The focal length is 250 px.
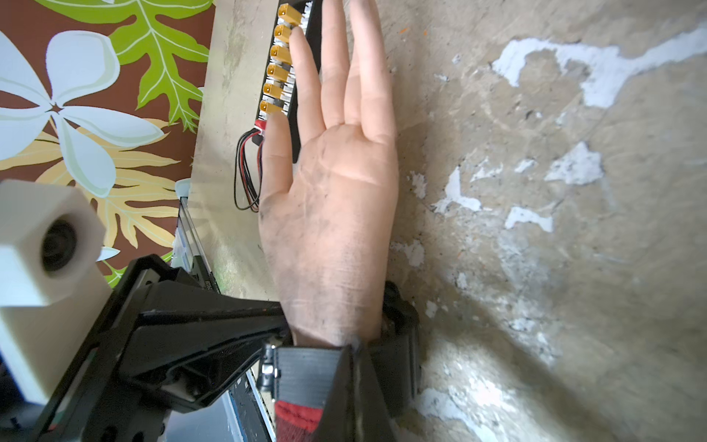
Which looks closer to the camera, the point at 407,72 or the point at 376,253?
the point at 376,253

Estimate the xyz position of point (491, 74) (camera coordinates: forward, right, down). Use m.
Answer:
(0.111, 0.063, -0.061)

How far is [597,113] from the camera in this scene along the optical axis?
0.086m

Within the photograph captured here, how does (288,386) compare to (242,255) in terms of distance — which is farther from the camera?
(242,255)

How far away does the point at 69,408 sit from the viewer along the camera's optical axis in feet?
0.341

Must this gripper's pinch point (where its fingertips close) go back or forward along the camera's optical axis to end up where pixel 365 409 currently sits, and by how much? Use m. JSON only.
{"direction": "back", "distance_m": 0.030}

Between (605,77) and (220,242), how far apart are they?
414 millimetres

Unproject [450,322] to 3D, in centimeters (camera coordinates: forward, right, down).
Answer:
(12.1, 4.8, 4.6)

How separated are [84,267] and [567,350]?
0.643ft

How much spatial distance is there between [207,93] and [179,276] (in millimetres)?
402

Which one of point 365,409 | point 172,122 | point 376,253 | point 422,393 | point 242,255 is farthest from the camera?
point 172,122

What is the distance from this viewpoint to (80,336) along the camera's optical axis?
123 mm

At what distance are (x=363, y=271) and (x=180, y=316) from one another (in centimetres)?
10.3

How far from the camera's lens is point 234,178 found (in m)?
0.334

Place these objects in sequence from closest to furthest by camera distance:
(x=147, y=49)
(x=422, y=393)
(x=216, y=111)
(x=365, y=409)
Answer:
(x=365, y=409), (x=422, y=393), (x=216, y=111), (x=147, y=49)

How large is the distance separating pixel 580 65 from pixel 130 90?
628 millimetres

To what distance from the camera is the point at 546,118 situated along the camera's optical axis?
96 mm

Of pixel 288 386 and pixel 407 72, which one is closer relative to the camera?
pixel 288 386

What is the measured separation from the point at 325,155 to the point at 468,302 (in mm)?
94

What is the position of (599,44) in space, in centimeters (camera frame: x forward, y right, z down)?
(8.7, 8.7, -5.7)

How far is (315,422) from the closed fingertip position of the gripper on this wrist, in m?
0.030

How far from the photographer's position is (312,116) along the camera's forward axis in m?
0.144

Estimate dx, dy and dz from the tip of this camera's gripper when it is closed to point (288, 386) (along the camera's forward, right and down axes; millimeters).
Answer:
(13, -28, 17)

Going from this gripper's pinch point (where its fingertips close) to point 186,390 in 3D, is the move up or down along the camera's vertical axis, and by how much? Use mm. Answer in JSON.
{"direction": "down", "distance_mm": 39}

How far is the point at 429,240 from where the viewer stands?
0.130 metres

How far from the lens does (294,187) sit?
0.444ft

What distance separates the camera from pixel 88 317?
127 mm
